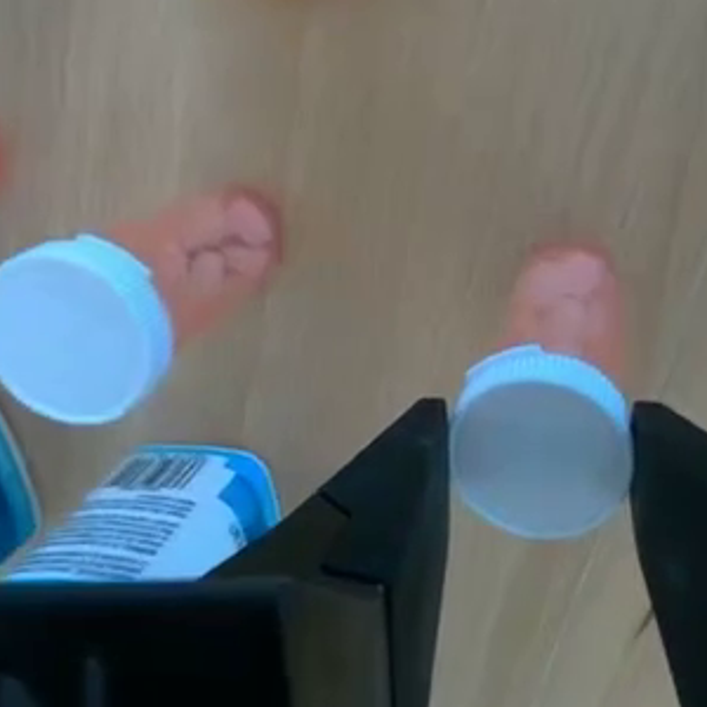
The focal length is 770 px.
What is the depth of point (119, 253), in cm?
10.9
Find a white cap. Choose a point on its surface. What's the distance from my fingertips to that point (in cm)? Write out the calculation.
Where the fingertips would meet: at (541, 448), depth ~ 11.0 cm
White cap: at (74, 319), depth ~ 10.8 cm
Forward = object depth - fingertip depth = 10.8 - 11.0 = -0.2 cm
Right of the fingertips ~ -6.7 cm
Down from the fingertips ~ -1.9 cm
Total distance = sqrt(forward**2 + right**2 + down**2) = sqrt((-0.2)**2 + (-6.7)**2 + (-1.9)**2) = 7.0 cm
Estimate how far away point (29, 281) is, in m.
0.11
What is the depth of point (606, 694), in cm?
25.7
